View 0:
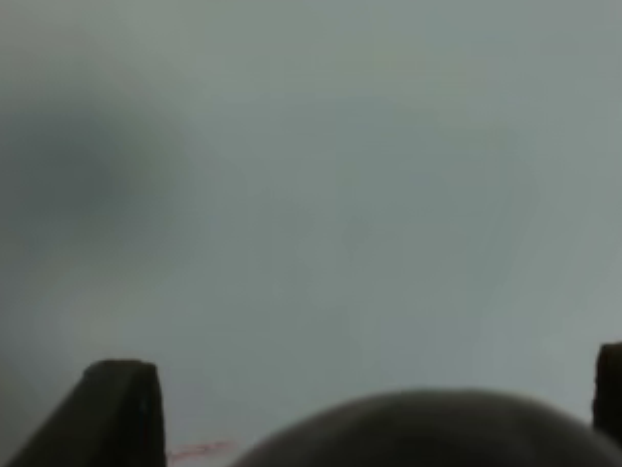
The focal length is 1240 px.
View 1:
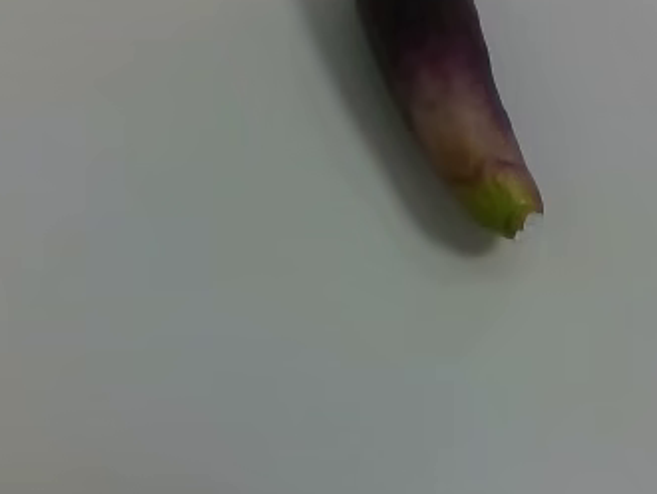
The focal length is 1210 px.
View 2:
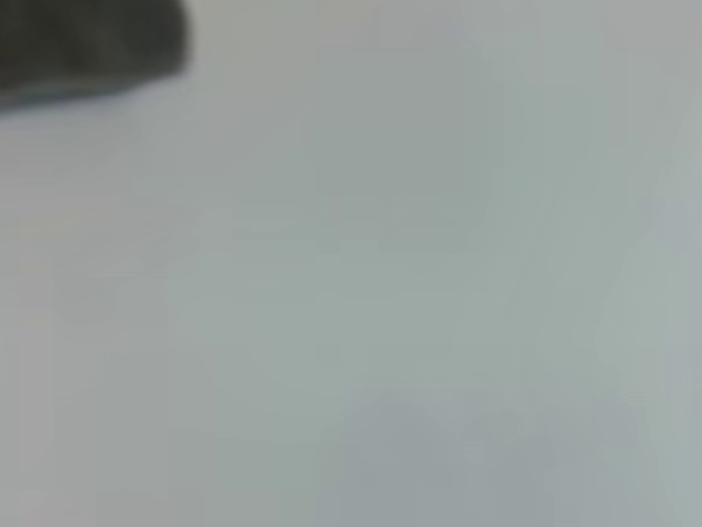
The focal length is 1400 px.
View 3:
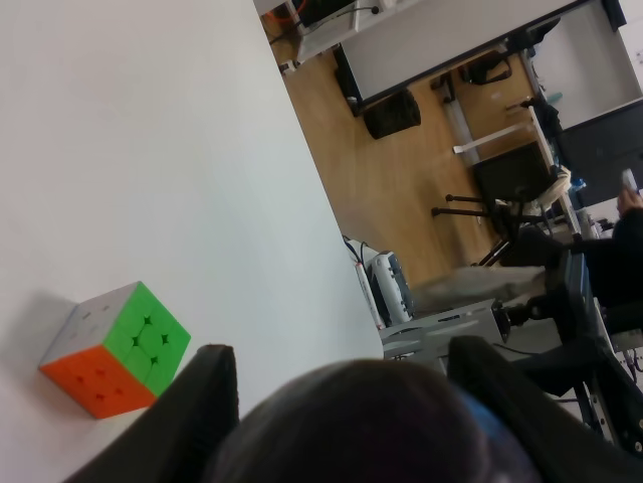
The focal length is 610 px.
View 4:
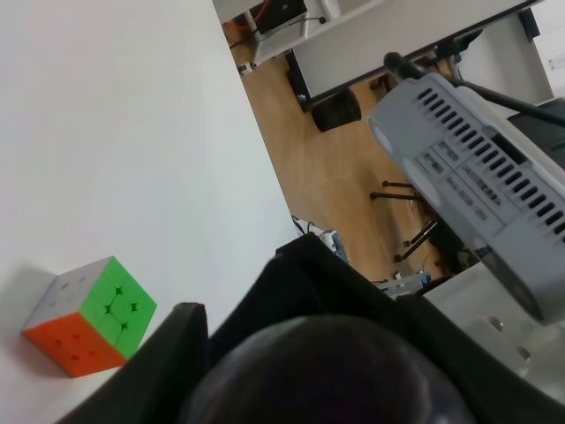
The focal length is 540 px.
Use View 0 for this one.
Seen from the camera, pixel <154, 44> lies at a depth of 15.9 centimeters.
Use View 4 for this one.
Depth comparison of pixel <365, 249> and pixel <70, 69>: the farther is pixel <365, 249>.
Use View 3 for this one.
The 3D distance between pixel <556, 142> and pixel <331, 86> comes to 256.5 centimeters.
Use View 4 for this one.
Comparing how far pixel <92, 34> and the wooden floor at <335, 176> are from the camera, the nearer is pixel <92, 34>.
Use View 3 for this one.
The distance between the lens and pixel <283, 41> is 274.2 centimeters.
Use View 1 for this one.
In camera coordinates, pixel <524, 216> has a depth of 39.0 centimeters.
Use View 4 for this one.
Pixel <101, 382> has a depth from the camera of 41.1 centimeters.
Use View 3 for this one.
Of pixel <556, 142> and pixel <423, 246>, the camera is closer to pixel <423, 246>.
